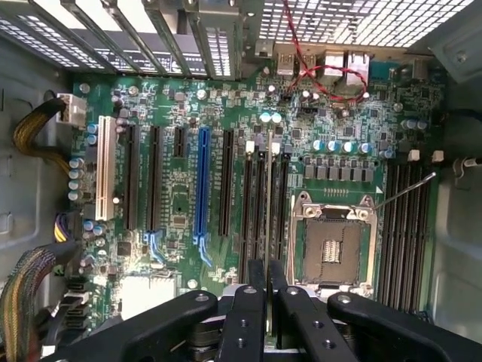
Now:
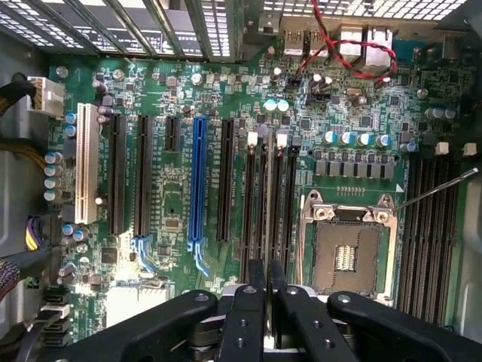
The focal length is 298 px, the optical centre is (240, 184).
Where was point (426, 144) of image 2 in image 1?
[402, 151]
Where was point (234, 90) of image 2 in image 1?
[234, 104]
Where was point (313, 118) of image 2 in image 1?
[303, 128]
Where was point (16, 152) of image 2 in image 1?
[46, 158]
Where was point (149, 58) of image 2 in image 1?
[160, 76]
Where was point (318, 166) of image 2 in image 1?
[307, 170]
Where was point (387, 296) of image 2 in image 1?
[369, 285]
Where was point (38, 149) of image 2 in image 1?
[64, 155]
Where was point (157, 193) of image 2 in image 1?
[167, 194]
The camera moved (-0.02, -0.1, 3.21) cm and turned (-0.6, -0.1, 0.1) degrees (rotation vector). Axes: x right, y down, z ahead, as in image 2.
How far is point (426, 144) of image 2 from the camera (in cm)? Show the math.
Match in image 1: (402, 151)
Lens distortion: small
Corrected for the turn = (402, 151) rotated by (0.6, 0.1, -0.1) degrees = (403, 148)
Shift in x = 403 - 426 = -23 px
Pixels from centre = 403 - 240 = 163 px
Depth = (focal length × move right - pixels from centre × move ahead) / shift = (298 × (-0.02) - 163 × 3.21) / (-23) = (-5.96 - 523.23) / (-23) = -529.19 / (-23) = 23.0 cm
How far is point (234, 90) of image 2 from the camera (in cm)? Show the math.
Match in image 1: (234, 104)
Lens distortion: small
Corrected for the turn = (234, 104) rotated by (0.6, 0.1, -0.1) degrees = (234, 101)
Shift in y = 101 - 90 = 11 px
Pixels from centre = 101 - 184 = -83 px
Depth = (focal length × move down - pixels from centre × move ahead) / shift = (298 × (-0.1) - (-83) × 3.21) / 11 = (-29.8 - (-266.43)) / 11 = 236.63 / 11 = 21.5 cm
